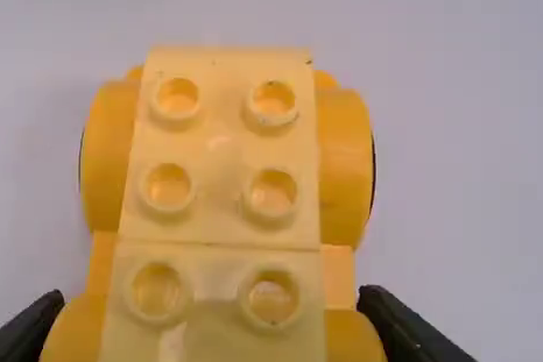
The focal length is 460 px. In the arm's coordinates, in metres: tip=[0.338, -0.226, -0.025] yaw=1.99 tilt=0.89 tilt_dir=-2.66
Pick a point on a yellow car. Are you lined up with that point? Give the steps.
Yellow car: pixel (220, 156)
Where the gripper would land if lowered straight down: (213, 313)
Error right in the image ~ 0.003 m
Error up in the image ~ 0.023 m
Image right, in the arm's axes = (cos(yaw), sin(yaw)) = (cos(1.99), sin(1.99)) = (-0.407, 0.913)
Image up, in the arm's axes = (-sin(yaw), cos(yaw)) = (-0.913, -0.407)
Move = error right * image right + error up * image up = 0.003 * (-0.407, 0.913) + 0.023 * (-0.913, -0.407) = (-0.022, -0.007) m
Target = tip + move = (0.338, -0.226) + (-0.022, -0.007) = (0.316, -0.233) m
Distance to move = sqrt((-0.022)**2 + (-0.007)**2) = 0.023 m
Lined up (within 0.02 m)? 0.023 >= 0.02, so no
